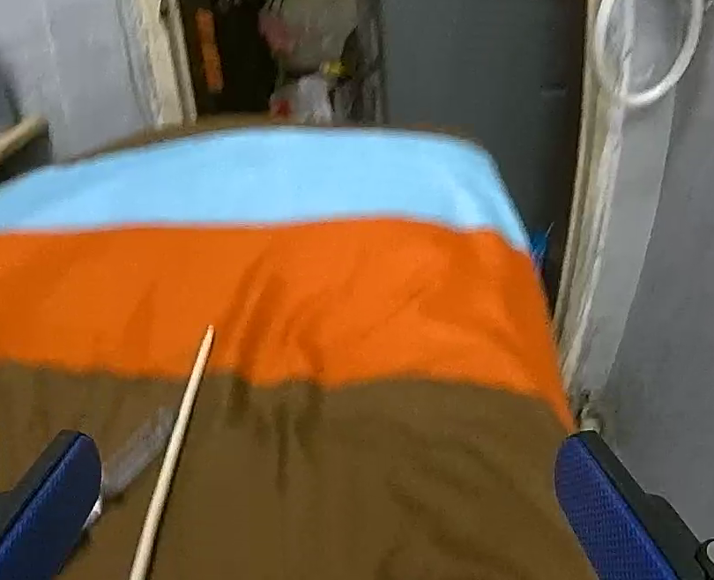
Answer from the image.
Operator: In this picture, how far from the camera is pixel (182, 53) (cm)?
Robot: It's 78.8 cm away.
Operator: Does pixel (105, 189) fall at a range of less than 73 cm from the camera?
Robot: Yes
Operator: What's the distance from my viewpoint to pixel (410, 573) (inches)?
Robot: About 7.0 in.
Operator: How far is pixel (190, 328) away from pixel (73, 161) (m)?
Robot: approx 0.352 m
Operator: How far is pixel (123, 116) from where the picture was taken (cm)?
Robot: It's roughly 80.2 cm from the lens.
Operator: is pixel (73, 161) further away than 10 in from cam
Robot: Yes
